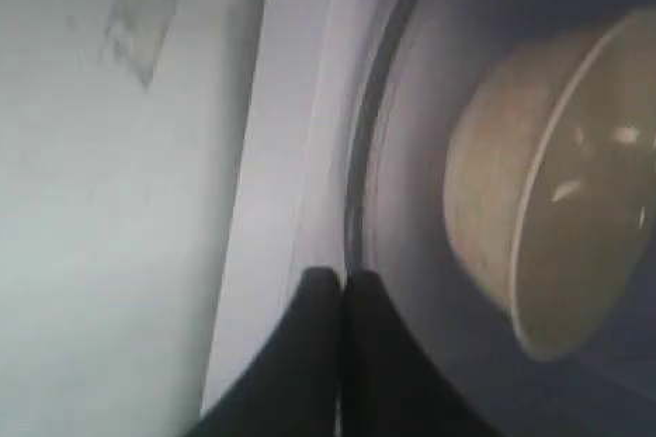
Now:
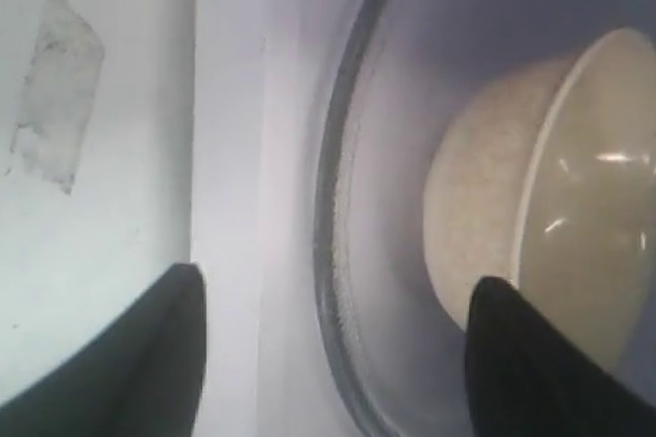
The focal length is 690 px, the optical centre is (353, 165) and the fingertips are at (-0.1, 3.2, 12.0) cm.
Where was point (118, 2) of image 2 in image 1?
out of view
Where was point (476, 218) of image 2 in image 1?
[493, 165]
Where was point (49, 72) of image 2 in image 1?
out of view
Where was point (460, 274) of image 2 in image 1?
[471, 217]
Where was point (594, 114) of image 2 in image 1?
[615, 86]
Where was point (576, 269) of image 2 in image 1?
[576, 233]
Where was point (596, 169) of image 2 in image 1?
[608, 143]
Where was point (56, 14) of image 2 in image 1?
out of view
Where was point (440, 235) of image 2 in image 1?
[460, 177]
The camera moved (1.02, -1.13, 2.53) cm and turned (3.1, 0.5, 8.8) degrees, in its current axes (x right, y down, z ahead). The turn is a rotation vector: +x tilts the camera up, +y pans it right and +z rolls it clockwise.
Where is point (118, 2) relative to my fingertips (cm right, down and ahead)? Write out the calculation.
Same point in image 1: out of view, so can't triangulate
Depth ≈ 21.2 cm
Right of the camera = (x - centre x) * depth / focal length = (118 - 353) * 21.2 / 690 = -7.2 cm
Down from the camera = (y - centre y) * depth / focal length = (2 - 165) * 21.2 / 690 = -5.0 cm
From the fingertips = (right, down, depth) - fingertips = (-7.2, -5.0, 21.2) - (-0.1, 3.2, 12.0) = (-7.1, -8.2, 9.2) cm
Between the fingers? no
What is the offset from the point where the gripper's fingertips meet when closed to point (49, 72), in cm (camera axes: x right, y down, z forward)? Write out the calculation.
Same point in image 1: out of view, so can't triangulate
Depth ≈ 19.5 cm
Right of the camera = (x - centre x) * depth / focal length = (49 - 353) * 19.5 / 690 = -8.6 cm
Down from the camera = (y - centre y) * depth / focal length = (72 - 165) * 19.5 / 690 = -2.6 cm
From the fingertips = (right, down, depth) - fingertips = (-8.6, -2.6, 19.5) - (-0.1, 3.2, 12.0) = (-8.5, -5.8, 7.5) cm
Between the fingers? no
